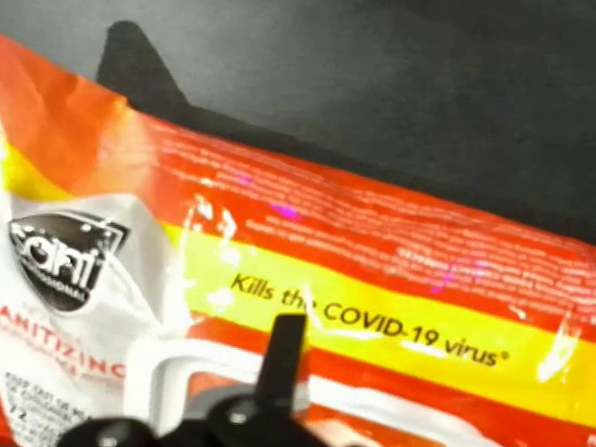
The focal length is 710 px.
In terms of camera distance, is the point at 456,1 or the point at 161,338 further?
the point at 456,1

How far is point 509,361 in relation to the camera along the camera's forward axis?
0.180 metres

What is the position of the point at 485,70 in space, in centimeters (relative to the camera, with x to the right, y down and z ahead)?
(6.1, -4.9, 22.5)

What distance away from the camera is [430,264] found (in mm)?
197

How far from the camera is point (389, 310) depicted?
0.188 metres

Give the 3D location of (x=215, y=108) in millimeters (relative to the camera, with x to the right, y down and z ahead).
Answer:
(-28, -40, 253)

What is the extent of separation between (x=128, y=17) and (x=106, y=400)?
0.128 m

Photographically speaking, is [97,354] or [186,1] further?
[186,1]

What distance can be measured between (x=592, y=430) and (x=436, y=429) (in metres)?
0.042

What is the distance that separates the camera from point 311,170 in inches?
8.83

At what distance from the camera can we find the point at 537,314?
0.184m

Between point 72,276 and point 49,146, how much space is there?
4.1 cm

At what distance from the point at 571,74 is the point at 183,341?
0.471ft

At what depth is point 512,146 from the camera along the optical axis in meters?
0.228

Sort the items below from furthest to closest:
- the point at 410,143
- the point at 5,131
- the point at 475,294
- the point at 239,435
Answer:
the point at 410,143 → the point at 5,131 → the point at 475,294 → the point at 239,435

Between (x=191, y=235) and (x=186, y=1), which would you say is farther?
(x=186, y=1)

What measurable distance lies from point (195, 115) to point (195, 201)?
0.189 ft

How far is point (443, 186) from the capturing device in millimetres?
238

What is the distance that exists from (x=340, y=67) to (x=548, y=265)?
0.313 ft

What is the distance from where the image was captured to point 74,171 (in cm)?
21.7

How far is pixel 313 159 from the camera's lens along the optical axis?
9.75 inches

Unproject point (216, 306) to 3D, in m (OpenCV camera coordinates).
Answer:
(-0.022, 0.023, 0.193)

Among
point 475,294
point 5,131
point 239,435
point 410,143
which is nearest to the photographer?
point 239,435
